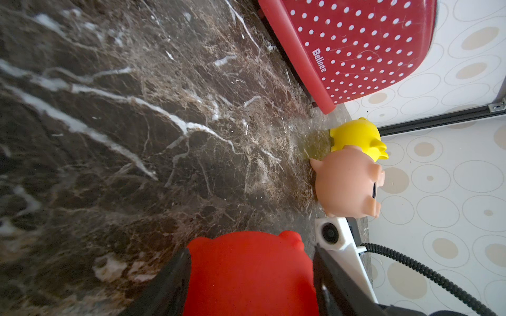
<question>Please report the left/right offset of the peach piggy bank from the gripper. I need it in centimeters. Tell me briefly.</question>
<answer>Looks like 15.7cm to the right.</answer>
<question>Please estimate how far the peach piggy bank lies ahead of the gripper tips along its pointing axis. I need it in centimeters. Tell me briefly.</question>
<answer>17.2cm forward.</answer>
